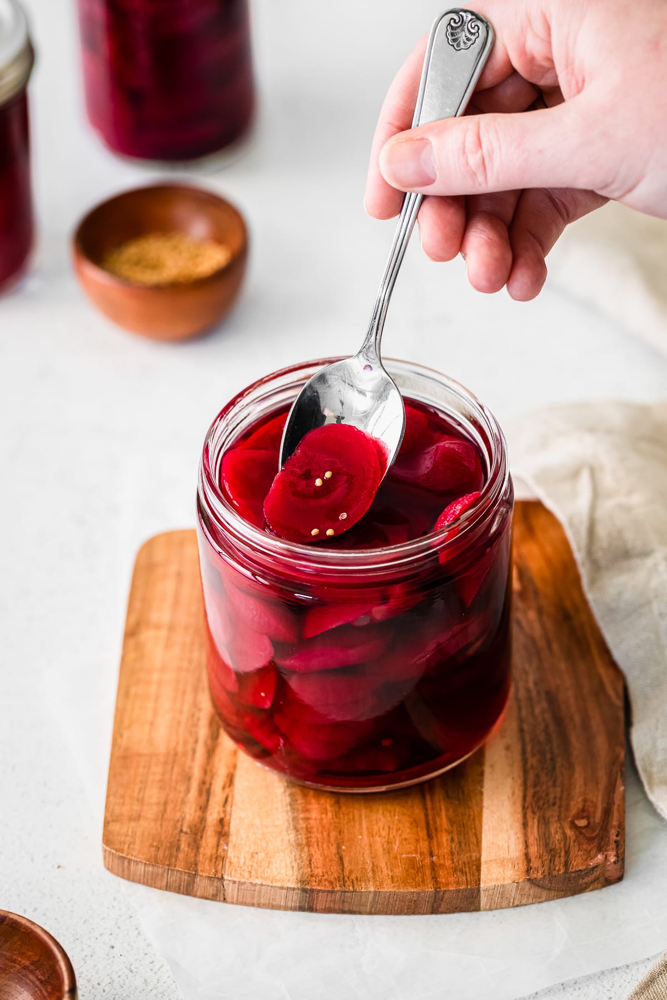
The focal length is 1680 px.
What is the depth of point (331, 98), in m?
0.831
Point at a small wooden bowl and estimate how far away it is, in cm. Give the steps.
Pixel: (170, 298)
Edges: (72, 250), (244, 268)
Size in the image = √((244 - 72)² + (268 - 250)²) = 173 px
Actual size ≈ 6.8 cm
Depth = focal length · actual size / size in the image = 1680 · 6.8 / 173 = 66.0 cm
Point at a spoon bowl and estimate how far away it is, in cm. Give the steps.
Pixel: (348, 404)
Edges: (289, 414), (400, 395)
Size in the image = √((400 - 289)² + (414 - 395)²) = 113 px
Actual size ≈ 3.2 cm
Depth = focal length · actual size / size in the image = 1680 · 3.2 / 113 = 47.6 cm
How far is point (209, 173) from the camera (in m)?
0.769
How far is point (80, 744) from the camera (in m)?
0.510
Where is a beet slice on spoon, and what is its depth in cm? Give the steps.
Pixel: (324, 484)
Edges: (279, 535), (368, 435)
Size in the image = √((368 - 279)² + (535 - 435)²) = 134 px
Actual size ≈ 3.6 cm
Depth = focal length · actual size / size in the image = 1680 · 3.6 / 134 = 45.1 cm
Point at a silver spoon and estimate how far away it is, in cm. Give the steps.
Pixel: (366, 368)
Edges: (282, 464), (470, 12)
Size in the image = √((470 - 282)² + (464 - 12)²) = 490 px
Actual size ≈ 13.5 cm
Depth = focal length · actual size / size in the image = 1680 · 13.5 / 490 = 46.3 cm
